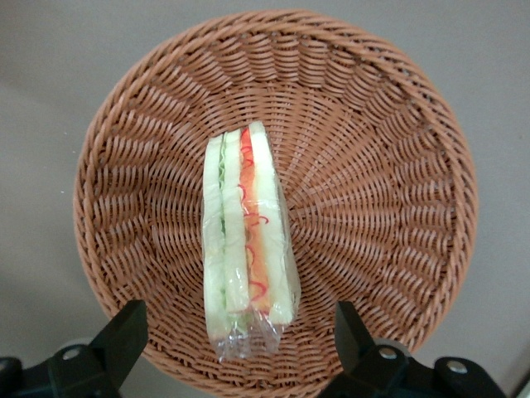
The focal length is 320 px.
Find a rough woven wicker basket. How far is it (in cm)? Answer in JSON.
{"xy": [374, 165], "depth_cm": 26.1}
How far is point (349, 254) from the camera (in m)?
0.274
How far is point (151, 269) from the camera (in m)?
0.280
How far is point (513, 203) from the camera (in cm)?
28.0
